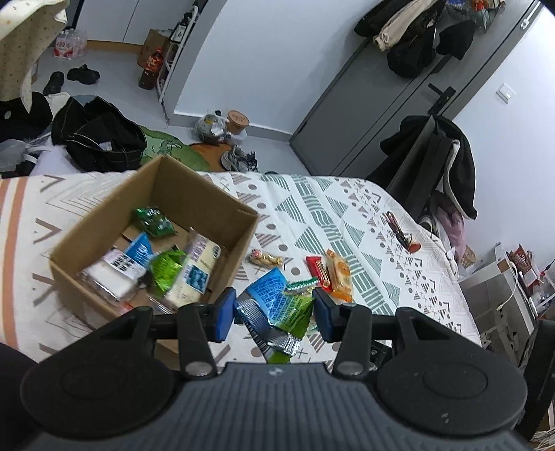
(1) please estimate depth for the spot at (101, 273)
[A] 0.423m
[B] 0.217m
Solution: B
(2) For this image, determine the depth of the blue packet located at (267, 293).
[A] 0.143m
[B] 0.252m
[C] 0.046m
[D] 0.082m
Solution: A
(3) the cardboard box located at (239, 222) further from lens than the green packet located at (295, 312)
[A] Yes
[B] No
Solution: A
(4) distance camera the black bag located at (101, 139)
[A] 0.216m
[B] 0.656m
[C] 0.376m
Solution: B
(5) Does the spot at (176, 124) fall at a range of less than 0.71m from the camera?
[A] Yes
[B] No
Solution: B
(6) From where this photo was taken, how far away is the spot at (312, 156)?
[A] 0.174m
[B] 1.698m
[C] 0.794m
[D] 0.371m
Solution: B
